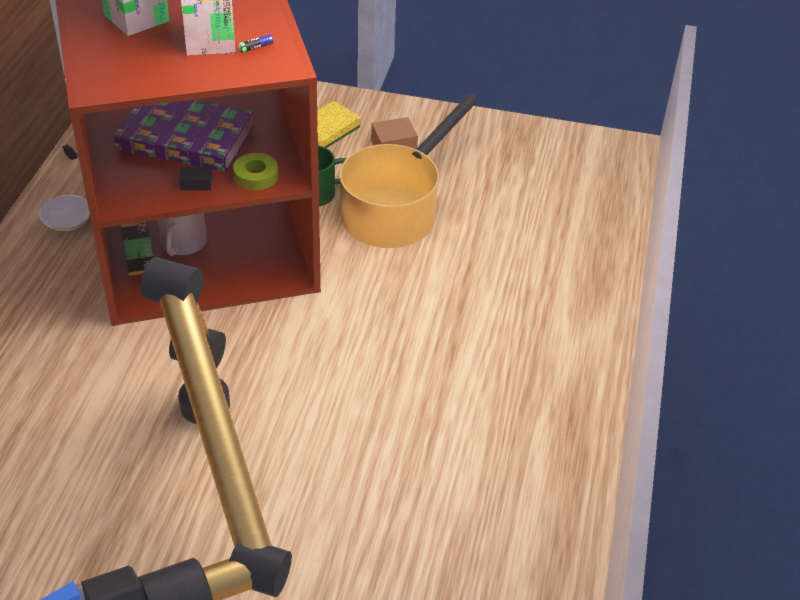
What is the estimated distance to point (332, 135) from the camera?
225.5cm

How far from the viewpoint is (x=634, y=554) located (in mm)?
1363

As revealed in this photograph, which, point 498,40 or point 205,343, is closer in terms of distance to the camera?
point 205,343

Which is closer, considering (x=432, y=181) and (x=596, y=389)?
(x=596, y=389)

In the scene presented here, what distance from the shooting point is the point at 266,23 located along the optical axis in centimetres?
178.8

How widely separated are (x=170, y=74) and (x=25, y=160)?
897mm

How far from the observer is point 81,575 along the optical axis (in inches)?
62.71

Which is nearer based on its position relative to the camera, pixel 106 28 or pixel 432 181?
pixel 106 28

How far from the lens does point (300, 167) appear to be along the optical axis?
1.875 m

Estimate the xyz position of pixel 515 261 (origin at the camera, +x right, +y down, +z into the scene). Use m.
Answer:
(0.197, -0.066, 2.056)

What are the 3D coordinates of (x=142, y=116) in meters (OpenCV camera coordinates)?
(-0.408, -0.291, 1.912)

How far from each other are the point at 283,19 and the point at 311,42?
7.058 feet

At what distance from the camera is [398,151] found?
212.7 cm

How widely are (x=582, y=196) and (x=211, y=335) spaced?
2.658ft

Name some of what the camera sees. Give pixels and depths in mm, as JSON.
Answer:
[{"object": "block", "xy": [195, 178], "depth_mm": 1816}, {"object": "book", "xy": [186, 133], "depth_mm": 1884}]

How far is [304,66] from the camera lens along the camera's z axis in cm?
171.2

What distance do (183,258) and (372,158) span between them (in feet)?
1.244

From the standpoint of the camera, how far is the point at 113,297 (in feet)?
6.236
